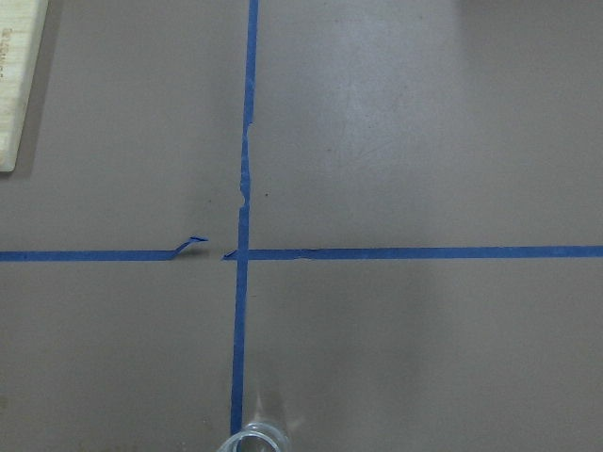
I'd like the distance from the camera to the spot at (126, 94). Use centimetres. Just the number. 44.9
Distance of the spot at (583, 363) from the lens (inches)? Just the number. 14.2
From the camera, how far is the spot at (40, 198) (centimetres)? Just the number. 42.9
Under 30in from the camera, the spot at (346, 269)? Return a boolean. true
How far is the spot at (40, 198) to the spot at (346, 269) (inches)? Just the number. 12.1
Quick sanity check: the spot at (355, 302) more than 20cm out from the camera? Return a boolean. true
